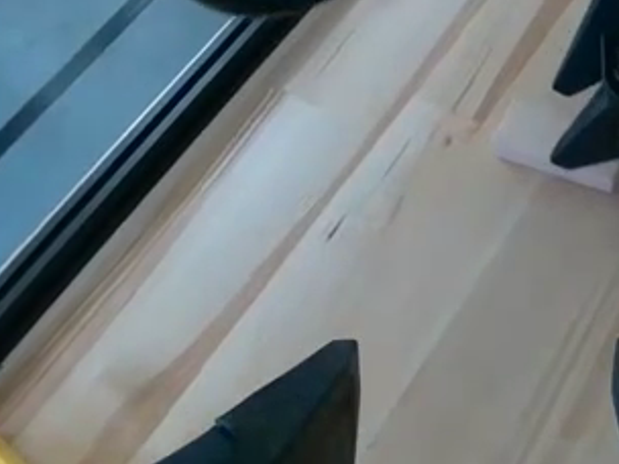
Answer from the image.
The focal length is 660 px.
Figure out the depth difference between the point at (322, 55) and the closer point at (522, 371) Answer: Around 12.5 centimeters deeper.
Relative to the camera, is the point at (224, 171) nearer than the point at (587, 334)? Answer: no
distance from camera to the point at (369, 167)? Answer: 33.6 centimeters or so.
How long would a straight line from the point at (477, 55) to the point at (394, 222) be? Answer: About 10.9 centimeters, straight-line.
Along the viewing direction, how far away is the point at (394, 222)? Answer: 31.6 centimeters.
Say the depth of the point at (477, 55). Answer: About 35.0 centimeters.
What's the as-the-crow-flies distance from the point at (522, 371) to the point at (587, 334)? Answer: Close to 3.2 centimeters.
